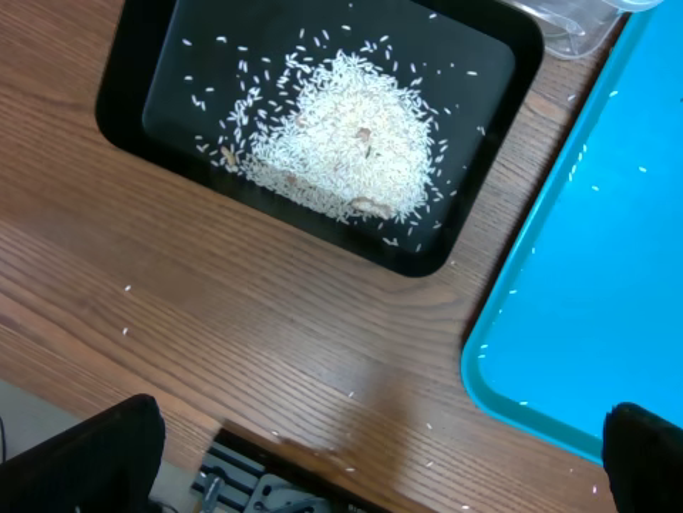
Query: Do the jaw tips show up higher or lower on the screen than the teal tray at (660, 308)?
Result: Lower.
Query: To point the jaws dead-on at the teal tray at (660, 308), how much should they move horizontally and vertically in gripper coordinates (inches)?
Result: Right by 8.3 inches, down by 4.6 inches.
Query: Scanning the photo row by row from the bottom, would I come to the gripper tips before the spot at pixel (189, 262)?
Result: Yes.
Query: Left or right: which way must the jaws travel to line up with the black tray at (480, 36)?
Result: Right.
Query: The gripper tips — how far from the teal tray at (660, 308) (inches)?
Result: 13.1 inches.
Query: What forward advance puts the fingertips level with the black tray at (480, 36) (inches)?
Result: 11.3 inches.
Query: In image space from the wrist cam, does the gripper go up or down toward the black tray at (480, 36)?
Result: Up.
